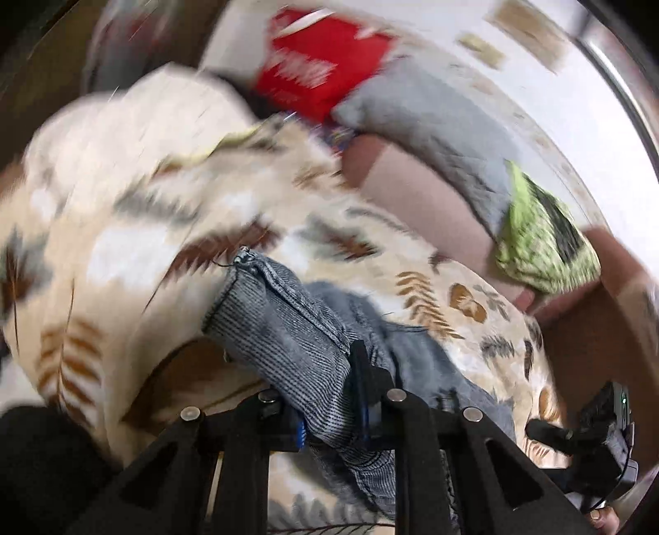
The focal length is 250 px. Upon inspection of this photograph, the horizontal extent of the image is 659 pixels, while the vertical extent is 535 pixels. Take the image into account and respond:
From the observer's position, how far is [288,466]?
155 mm

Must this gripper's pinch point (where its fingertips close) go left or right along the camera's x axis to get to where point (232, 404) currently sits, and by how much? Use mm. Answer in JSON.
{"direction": "left", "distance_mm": 73}

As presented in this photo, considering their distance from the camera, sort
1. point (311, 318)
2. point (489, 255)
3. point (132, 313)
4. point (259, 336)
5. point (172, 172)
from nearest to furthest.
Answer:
point (259, 336) < point (311, 318) < point (132, 313) < point (172, 172) < point (489, 255)

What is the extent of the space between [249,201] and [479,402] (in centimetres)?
42.1

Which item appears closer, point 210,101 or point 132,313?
point 132,313

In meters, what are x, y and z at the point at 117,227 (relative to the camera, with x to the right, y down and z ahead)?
(-0.231, -0.060, 0.200)

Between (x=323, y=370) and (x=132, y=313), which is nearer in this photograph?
(x=323, y=370)

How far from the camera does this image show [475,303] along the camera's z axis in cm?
52.1

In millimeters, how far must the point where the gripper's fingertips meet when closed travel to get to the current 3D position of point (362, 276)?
245

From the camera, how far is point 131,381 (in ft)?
0.44

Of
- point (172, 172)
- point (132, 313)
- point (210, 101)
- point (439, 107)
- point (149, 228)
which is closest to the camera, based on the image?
point (132, 313)

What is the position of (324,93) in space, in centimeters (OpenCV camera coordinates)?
(-0.9, -48.9, 52.1)

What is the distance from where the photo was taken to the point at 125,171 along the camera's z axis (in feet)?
0.77

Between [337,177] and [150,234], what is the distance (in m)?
0.51

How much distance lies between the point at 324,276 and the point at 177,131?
1.181ft

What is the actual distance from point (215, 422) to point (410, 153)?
2.326 ft

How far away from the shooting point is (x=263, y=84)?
1.745 feet

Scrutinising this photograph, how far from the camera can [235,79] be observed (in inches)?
19.84

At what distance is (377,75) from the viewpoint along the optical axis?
0.53 m

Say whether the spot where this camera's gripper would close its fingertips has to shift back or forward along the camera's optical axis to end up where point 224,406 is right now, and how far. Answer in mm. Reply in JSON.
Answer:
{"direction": "forward", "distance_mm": 33}

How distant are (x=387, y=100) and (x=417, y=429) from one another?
0.70 meters

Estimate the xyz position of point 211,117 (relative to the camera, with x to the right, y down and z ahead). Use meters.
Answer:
(-0.223, -0.315, 0.369)

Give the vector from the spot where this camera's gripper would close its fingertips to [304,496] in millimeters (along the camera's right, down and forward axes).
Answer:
(-18, 131, 13)

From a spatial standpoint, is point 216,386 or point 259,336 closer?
point 259,336

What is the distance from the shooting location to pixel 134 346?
14.8 centimetres

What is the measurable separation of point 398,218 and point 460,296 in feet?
0.91

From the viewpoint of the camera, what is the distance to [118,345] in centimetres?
14.1
